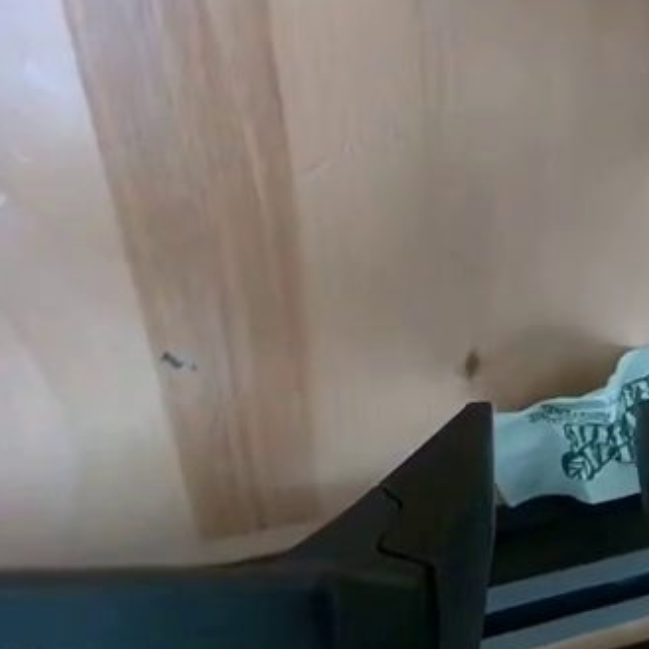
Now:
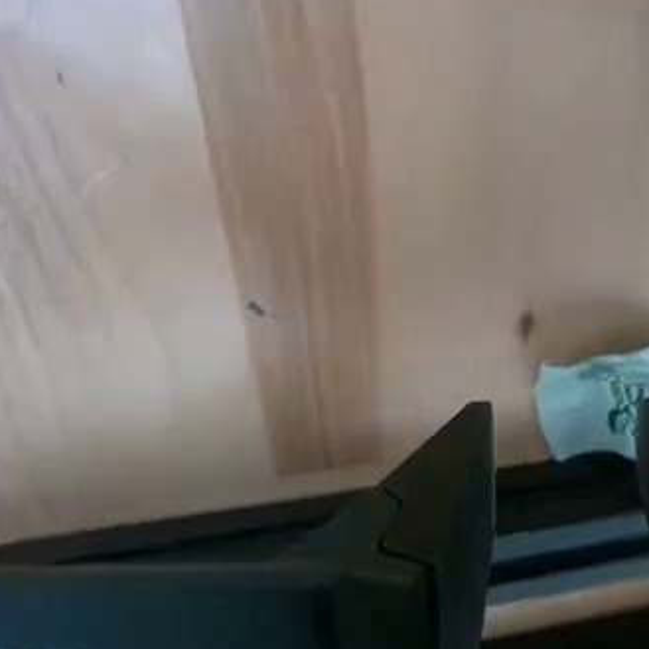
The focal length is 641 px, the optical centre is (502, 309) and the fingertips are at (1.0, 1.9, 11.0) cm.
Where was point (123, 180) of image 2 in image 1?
[8, 219]
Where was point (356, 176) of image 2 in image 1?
[279, 211]
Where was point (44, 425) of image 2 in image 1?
out of view
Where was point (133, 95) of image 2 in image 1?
[15, 124]
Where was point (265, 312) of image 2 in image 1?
[182, 364]
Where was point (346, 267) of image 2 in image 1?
[273, 310]
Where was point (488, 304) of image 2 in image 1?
[431, 345]
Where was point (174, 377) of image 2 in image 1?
[79, 439]
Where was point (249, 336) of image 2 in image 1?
[165, 390]
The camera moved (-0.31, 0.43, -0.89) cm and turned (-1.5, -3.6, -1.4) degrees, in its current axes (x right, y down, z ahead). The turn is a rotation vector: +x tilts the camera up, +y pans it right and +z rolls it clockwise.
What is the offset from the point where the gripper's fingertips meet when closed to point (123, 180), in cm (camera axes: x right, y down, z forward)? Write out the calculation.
Match in image 1: (8, 219)
Lens distortion: small
With the camera's turn undone = (8, 219) rotated by (1.5, 3.6, 1.4) degrees = (70, 195)
Shift in x = 70 - 123 = -53 px
Pixels from centre = 70 - 502 = -432 px
Depth = (focal length × move right - pixels from centre × move ahead) / shift = (641 × (-0.31) - (-432) × (-0.89)) / (-53) = (-198.71 - 384.48) / (-53) = -583.19 / (-53) = 11.0 cm
Right of the camera = (x - centre x) × depth / focal length = (123 - 502) × 11.0 / 641 = -6.5 cm
Down from the camera = (y - centre y) × depth / focal length = (180 - 309) × 11.0 / 641 = -2.2 cm
Offset = (right, down, depth) - fingertips = (-6.5, -2.2, 11.0) - (1.0, 1.9, 11.0) = (-7.5, -4.1, 0.0) cm
Between the fingers? no
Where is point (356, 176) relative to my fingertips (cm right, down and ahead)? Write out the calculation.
Match in image 1: (279, 211)
Lens distortion: small
With the camera's turn undone = (279, 211) rotated by (1.5, 3.6, 1.4) degrees = (325, 191)
Shift in x = 325 - 356 = -31 px
Pixels from centre = 325 - 502 = -177 px
Depth = (focal length × move right - pixels from centre × move ahead) / shift = (641 × (-0.31) - (-177) × (-0.89)) / (-31) = (-198.71 - 157.53) / (-31) = -356.24 / (-31) = 11.5 cm
Right of the camera = (x - centre x) × depth / focal length = (356 - 502) × 11.5 / 641 = -2.6 cm
Down from the camera = (y - centre y) × depth / focal length = (176 - 309) × 11.5 / 641 = -2.4 cm
Offset = (right, down, depth) - fingertips = (-2.6, -2.4, 11.5) - (1.0, 1.9, 11.0) = (-3.6, -4.3, 0.5) cm
Between the fingers? no
